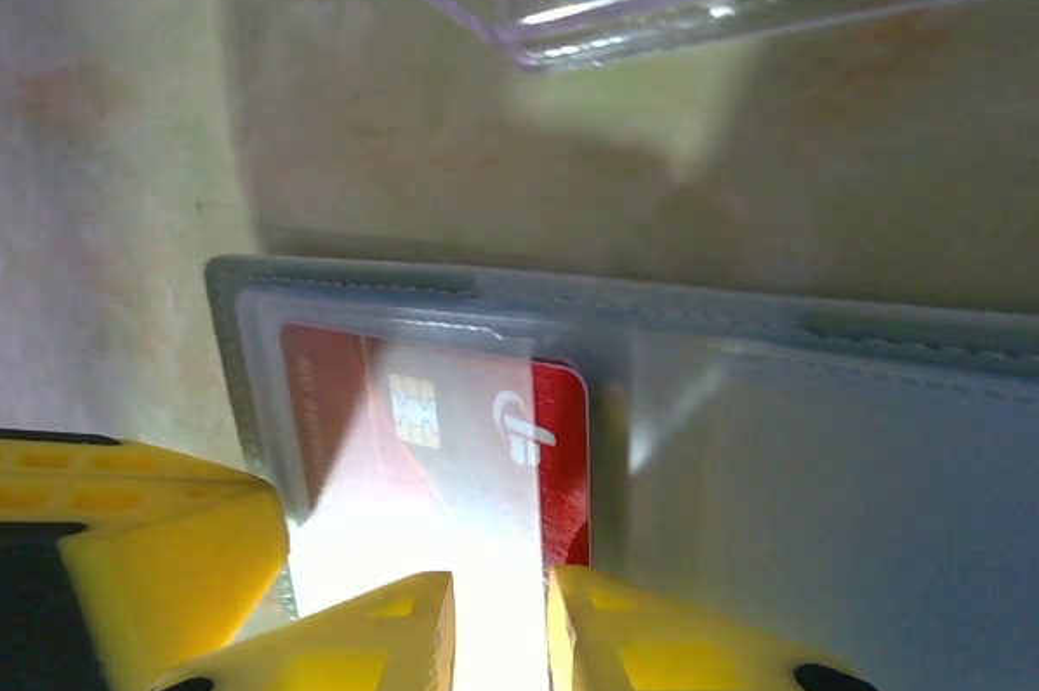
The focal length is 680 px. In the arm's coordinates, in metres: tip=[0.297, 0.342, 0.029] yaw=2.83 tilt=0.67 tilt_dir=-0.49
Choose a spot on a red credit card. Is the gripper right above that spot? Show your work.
Red credit card: at (424, 414)
Going straight down, the gripper lands at: (528, 577)
Offset right in the image ≈ -0.017 m
Offset up in the image ≈ 0.023 m
Image right, in the arm's axes = (cos(yaw), sin(yaw)) = (cos(2.83), sin(2.83)) = (-0.952, 0.307)
Image up, in the arm's axes = (-sin(yaw), cos(yaw)) = (-0.307, -0.952)
Move = offset right * image right + offset up * image up = -0.017 * (-0.952, 0.307) + 0.023 * (-0.307, -0.952) = (0.009, -0.027) m
Goal = tip + move = (0.297, 0.342) + (0.009, -0.027) = (0.306, 0.315) m
Length of the move = sqrt(0.009^2 + (-0.027)^2) = 0.028 m
Lined up (within 0.02 m)? 0.028 >= 0.02, so no
